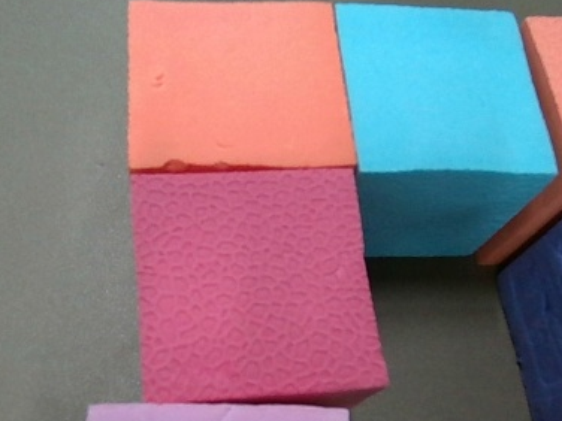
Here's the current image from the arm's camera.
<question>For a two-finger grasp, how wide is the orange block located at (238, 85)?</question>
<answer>~6.1 centimetres</answer>
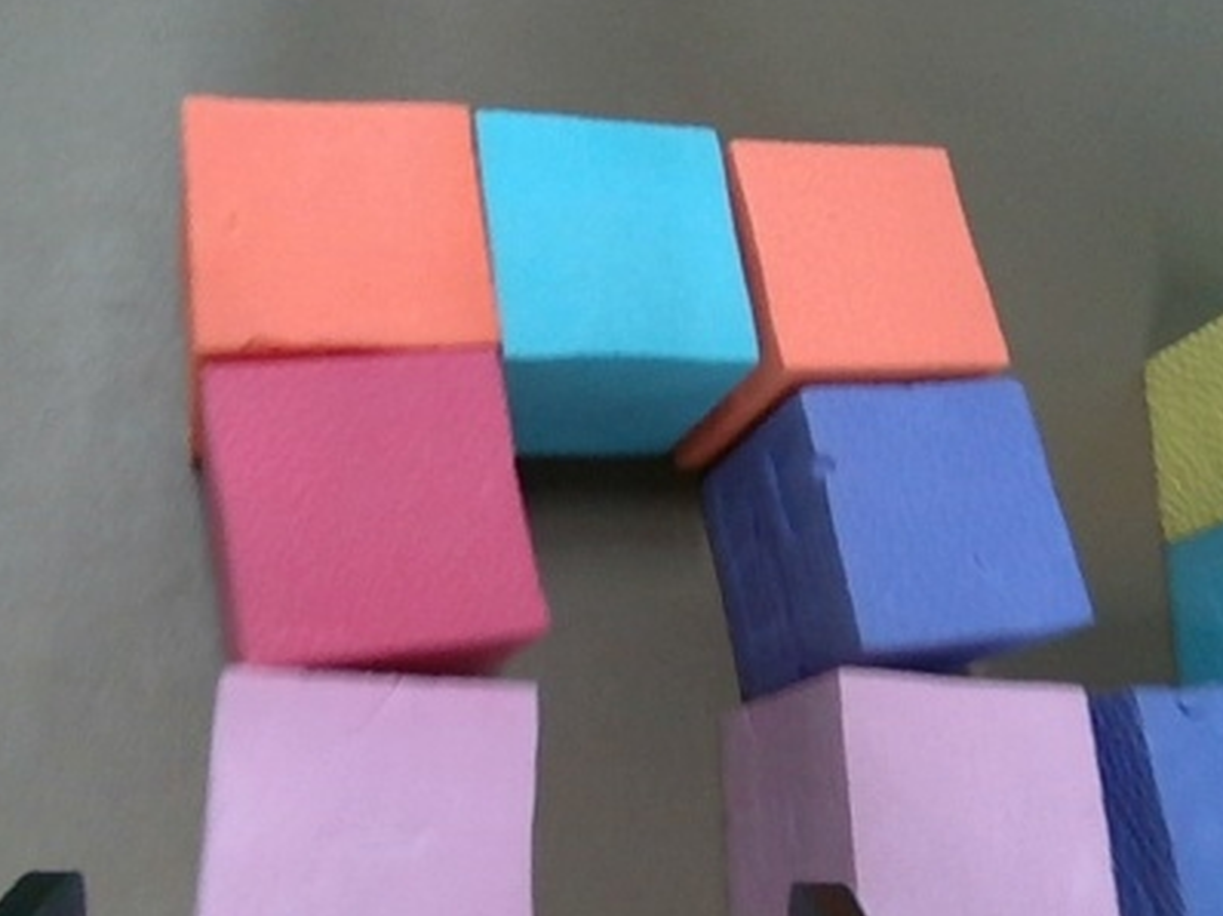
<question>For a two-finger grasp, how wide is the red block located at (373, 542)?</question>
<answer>~5.8 centimetres</answer>
